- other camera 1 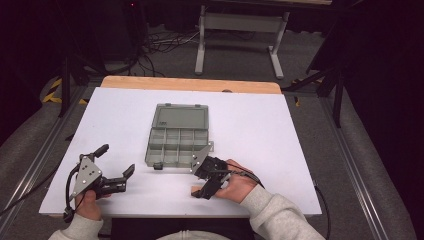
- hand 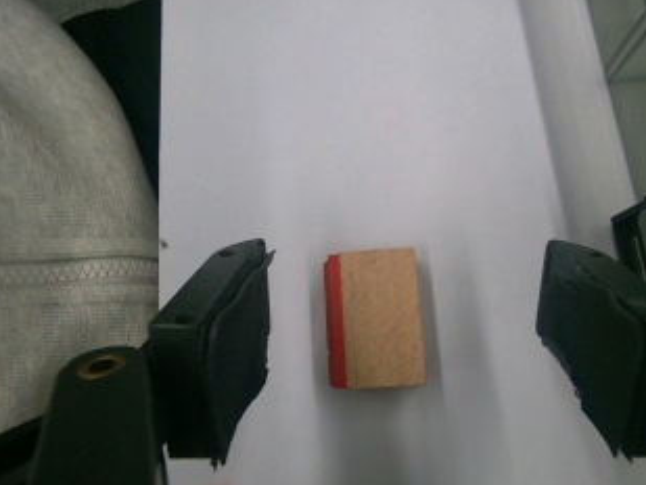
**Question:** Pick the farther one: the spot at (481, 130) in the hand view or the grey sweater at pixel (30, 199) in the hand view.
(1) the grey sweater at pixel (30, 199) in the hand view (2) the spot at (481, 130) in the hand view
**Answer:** (1) the grey sweater at pixel (30, 199) in the hand view

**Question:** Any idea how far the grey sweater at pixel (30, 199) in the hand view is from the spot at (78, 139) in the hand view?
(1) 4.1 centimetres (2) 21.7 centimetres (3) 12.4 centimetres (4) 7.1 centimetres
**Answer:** (1) 4.1 centimetres

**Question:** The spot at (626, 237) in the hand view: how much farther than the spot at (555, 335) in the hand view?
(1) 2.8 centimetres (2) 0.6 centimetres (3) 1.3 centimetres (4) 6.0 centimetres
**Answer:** (1) 2.8 centimetres

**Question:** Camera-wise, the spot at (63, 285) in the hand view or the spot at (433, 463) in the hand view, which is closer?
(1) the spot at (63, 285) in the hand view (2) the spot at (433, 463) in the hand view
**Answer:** (2) the spot at (433, 463) in the hand view

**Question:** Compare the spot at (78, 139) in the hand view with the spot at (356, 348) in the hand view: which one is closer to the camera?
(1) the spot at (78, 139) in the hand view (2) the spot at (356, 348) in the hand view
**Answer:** (2) the spot at (356, 348) in the hand view

